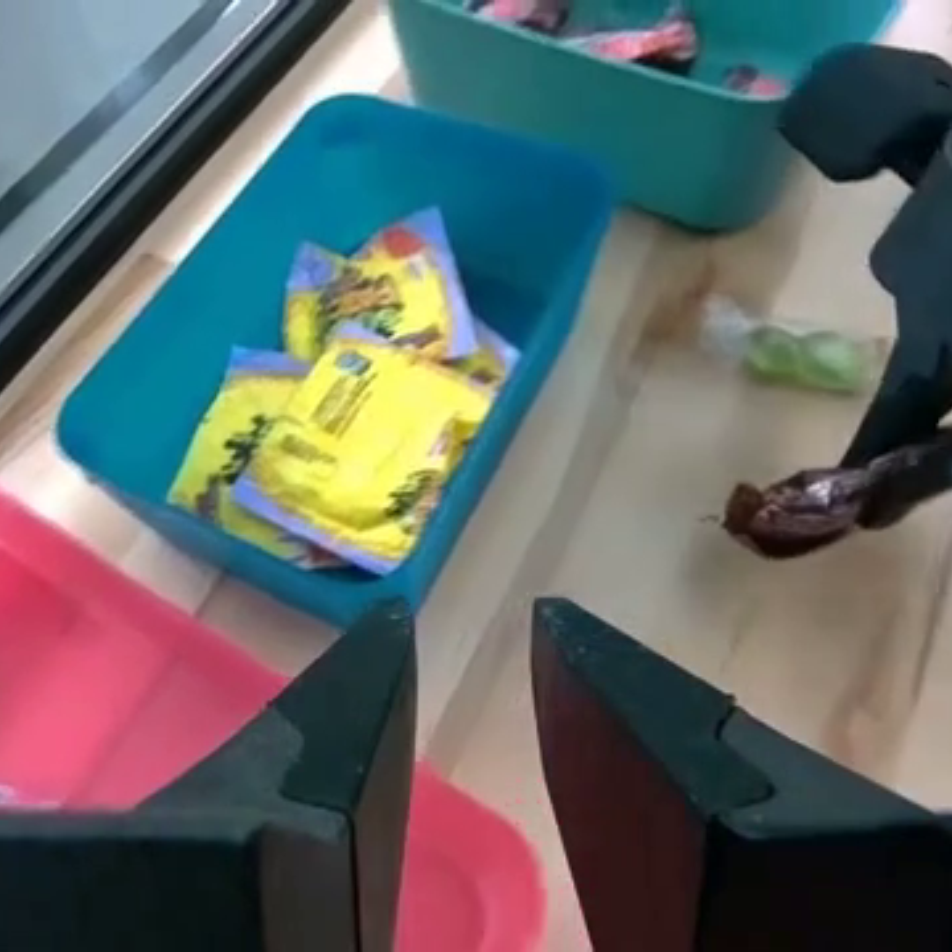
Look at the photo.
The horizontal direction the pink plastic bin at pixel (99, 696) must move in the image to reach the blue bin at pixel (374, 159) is right.
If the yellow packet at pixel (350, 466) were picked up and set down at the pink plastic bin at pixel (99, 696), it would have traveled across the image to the left.
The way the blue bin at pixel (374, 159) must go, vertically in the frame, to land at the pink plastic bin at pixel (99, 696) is down.
